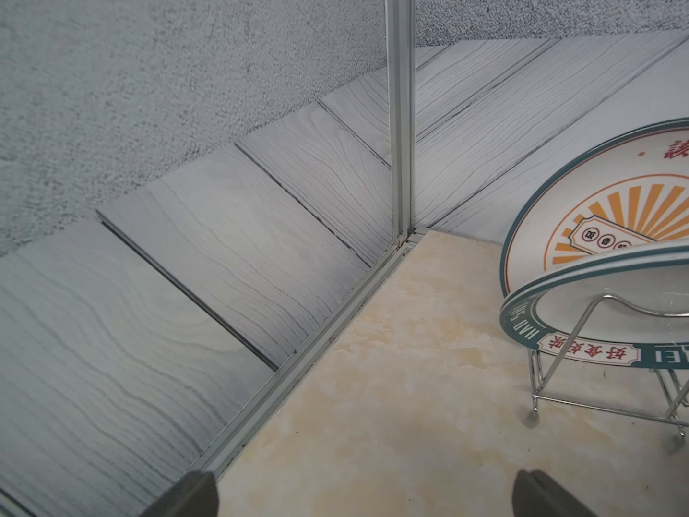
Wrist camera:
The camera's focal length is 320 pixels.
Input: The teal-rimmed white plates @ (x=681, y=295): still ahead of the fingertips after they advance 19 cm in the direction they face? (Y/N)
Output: N
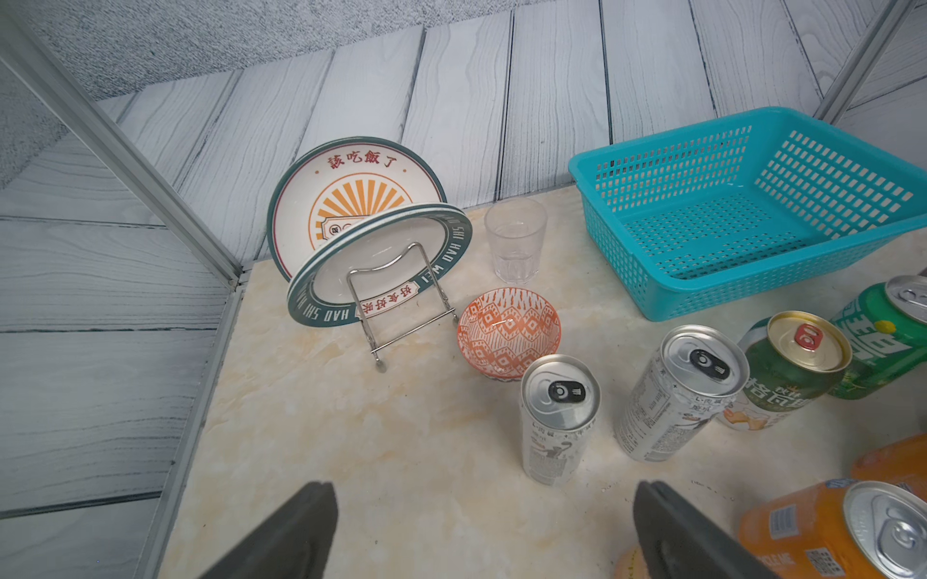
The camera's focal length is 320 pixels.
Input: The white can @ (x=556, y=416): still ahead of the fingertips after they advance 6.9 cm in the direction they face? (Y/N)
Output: Y
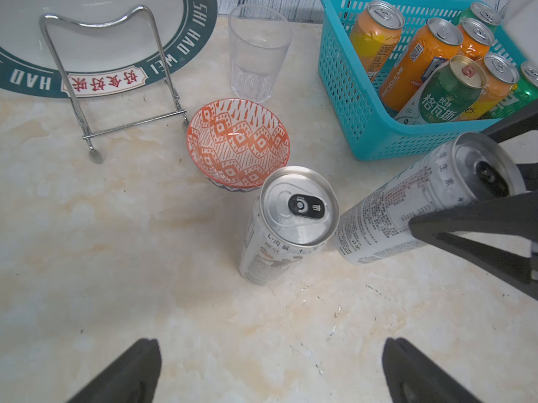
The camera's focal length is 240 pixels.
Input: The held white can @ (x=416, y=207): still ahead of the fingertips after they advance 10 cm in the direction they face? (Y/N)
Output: N
